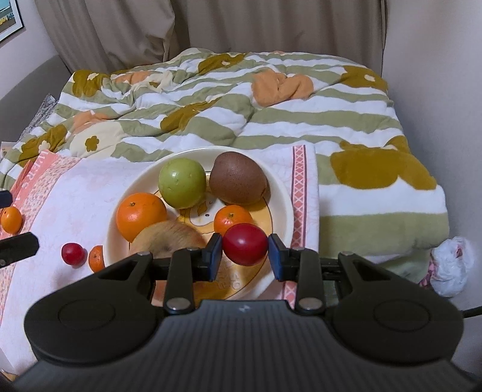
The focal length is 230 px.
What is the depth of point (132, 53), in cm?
109.6
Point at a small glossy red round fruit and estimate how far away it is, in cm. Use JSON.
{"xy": [72, 253], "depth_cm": 21.5}
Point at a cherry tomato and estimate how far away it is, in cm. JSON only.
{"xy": [245, 242], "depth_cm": 13.5}
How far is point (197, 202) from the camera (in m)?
0.238
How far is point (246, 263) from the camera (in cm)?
13.6
